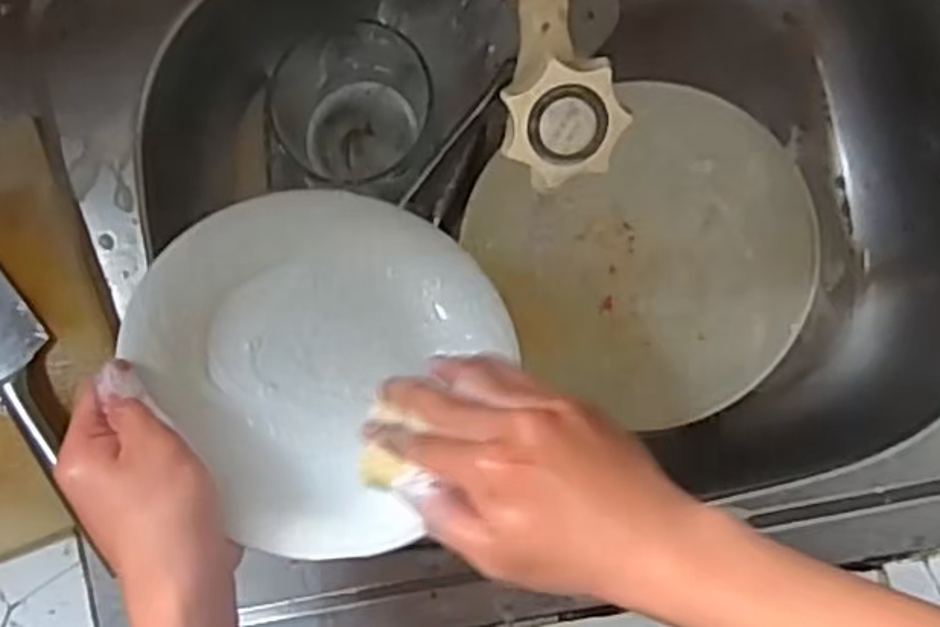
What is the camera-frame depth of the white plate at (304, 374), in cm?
46.4
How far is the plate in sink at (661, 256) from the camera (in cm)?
59.8
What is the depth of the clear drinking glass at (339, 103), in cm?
62.0
